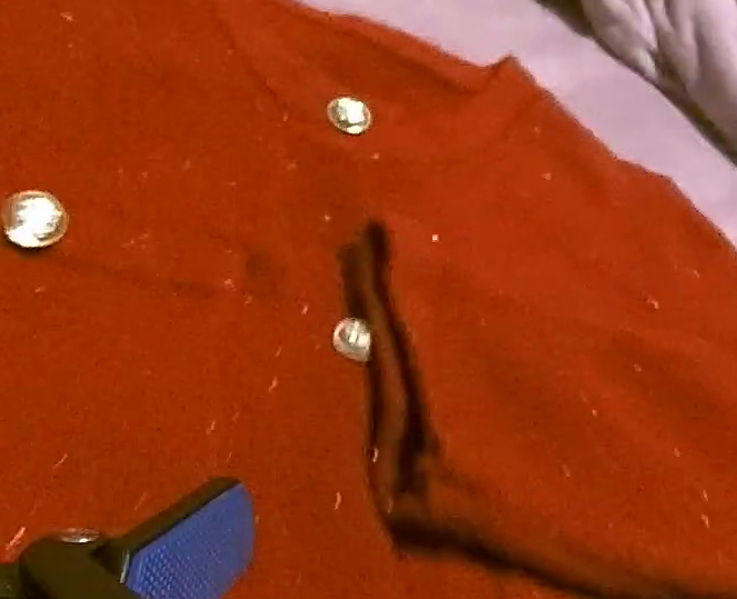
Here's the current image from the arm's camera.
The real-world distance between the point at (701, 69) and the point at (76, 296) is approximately 48.0 cm.
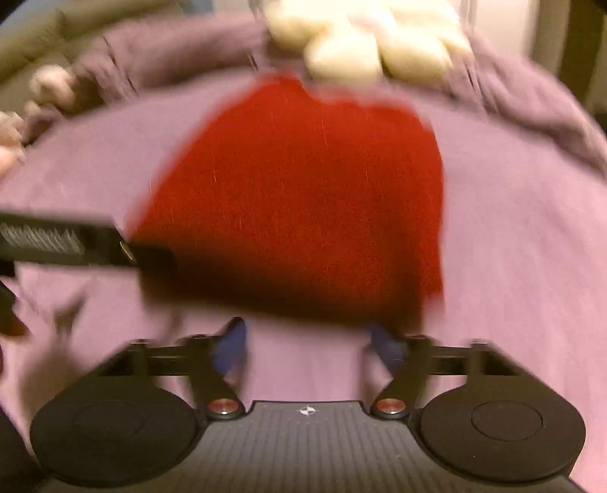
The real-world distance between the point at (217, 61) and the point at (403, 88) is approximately 49.4 cm.
